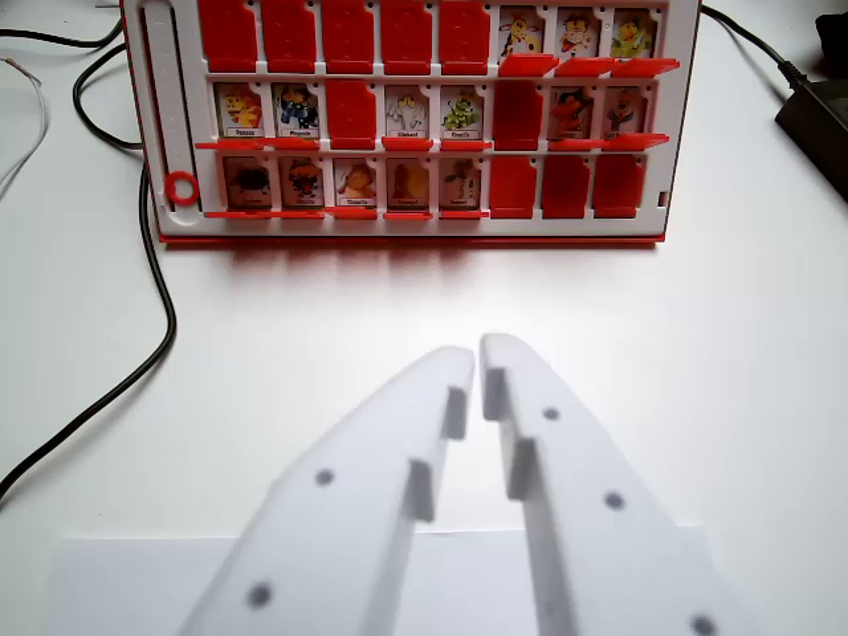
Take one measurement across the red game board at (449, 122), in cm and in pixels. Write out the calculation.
Physical span: about 30.3 cm
Opposite edges: (141, 122), (681, 122)
Span in pixels = 681 - 141 = 540 px
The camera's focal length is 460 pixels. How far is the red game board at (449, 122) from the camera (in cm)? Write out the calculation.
Distance from the camera = focal length * physical span / span in pixels = 460 * 30.3 / 540 = 25.8 cm
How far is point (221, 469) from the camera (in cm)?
22.2
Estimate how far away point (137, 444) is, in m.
0.227
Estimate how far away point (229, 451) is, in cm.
22.6
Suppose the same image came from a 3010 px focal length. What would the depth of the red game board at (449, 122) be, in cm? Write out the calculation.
Distance from the camera = focal length * physical span / span in pixels = 3010 * 30.3 / 540 = 168.9 cm
